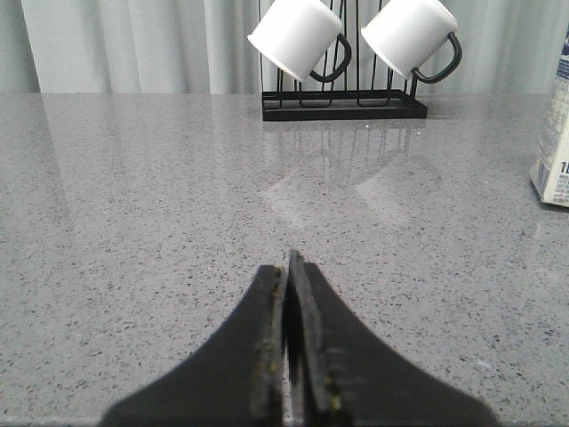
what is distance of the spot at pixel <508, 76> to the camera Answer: 79 cm
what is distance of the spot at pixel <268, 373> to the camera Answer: 7 cm
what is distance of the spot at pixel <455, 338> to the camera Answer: 22 cm
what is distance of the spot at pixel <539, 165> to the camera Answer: 36 cm
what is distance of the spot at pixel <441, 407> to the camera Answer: 6 cm
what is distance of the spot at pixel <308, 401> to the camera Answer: 7 cm
